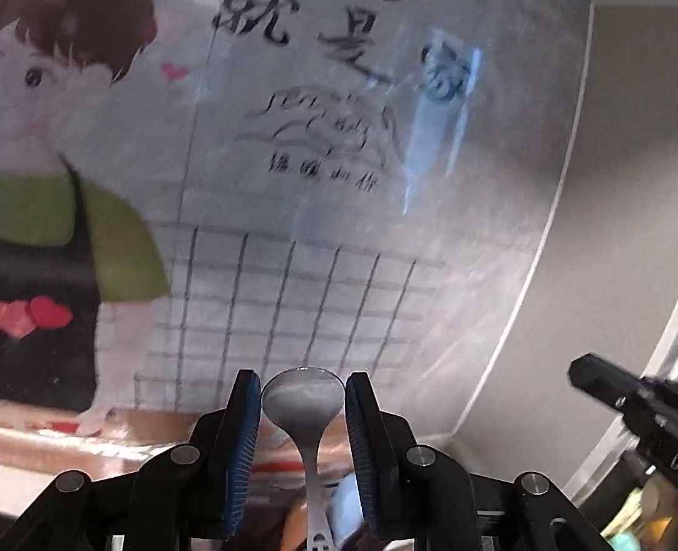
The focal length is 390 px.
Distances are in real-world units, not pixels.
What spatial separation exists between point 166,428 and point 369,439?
1.127 feet

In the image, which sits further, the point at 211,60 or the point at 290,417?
the point at 211,60

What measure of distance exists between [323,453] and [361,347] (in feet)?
0.498

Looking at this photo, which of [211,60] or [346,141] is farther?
[346,141]

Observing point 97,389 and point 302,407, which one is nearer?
point 302,407

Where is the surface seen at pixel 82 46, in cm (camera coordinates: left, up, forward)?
(17.7, 16.6, 19.2)

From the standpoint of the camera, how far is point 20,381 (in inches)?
10.61

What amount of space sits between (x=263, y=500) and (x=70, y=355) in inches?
8.62

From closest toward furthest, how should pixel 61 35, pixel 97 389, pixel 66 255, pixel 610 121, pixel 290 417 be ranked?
pixel 290 417, pixel 61 35, pixel 66 255, pixel 97 389, pixel 610 121

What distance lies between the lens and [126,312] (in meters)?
0.287

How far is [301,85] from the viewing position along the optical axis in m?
0.265

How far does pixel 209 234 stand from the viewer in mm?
288

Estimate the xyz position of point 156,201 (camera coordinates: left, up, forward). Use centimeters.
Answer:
(13.5, 5.6, 26.2)

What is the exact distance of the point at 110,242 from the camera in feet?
0.853

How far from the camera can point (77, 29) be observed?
18.5 centimetres

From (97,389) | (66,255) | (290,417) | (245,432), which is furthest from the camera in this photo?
(97,389)

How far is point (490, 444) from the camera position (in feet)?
1.500

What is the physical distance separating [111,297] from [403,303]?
0.274m

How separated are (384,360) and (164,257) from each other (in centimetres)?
25.0

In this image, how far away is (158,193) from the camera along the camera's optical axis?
0.260 m

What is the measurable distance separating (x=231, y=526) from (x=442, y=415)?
1.594 feet

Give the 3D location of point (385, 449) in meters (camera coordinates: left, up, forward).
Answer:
(-0.011, -0.040, 0.081)

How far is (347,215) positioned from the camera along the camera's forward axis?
32.3 cm
